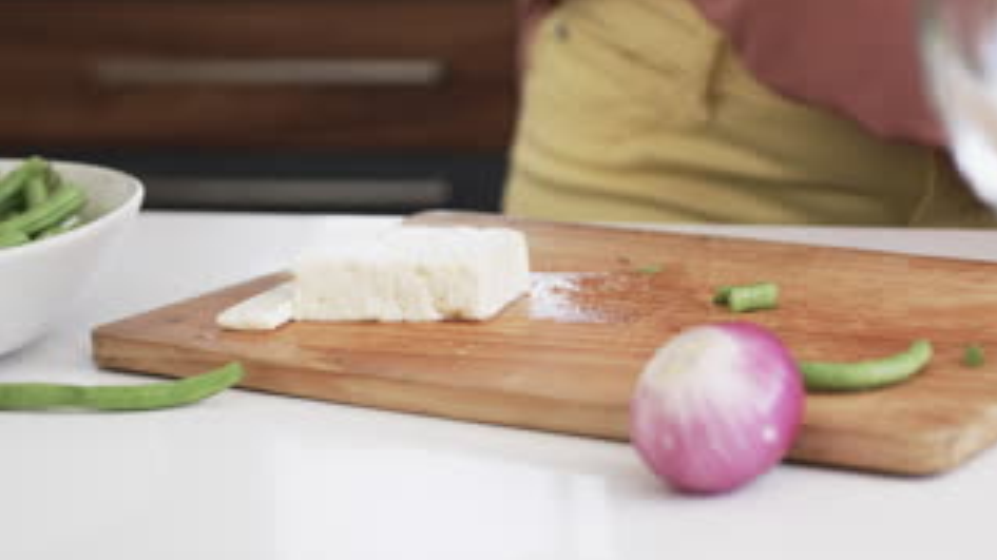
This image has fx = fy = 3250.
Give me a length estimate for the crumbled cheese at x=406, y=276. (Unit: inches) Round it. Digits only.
5
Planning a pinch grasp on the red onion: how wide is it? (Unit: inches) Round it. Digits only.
2
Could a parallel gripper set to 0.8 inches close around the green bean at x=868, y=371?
yes
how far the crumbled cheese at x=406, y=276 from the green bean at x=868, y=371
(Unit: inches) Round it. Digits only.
8
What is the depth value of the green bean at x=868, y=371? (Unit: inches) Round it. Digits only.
45
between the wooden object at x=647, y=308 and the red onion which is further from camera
wooden object
